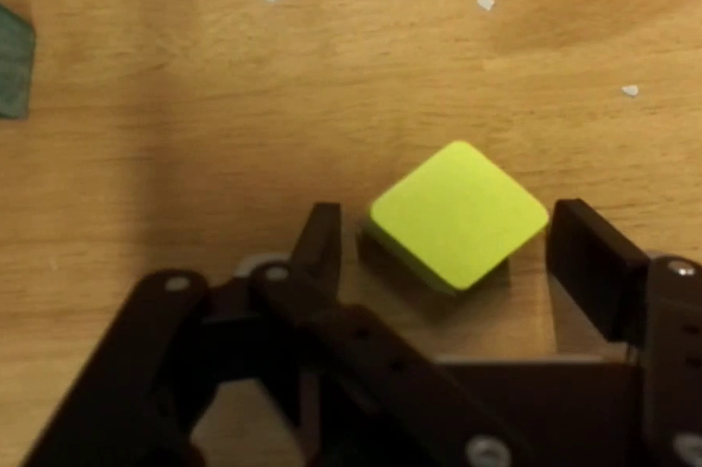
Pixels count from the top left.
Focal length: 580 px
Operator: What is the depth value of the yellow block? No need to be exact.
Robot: I'd say 6 inches.
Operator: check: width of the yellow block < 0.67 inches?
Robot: Nope
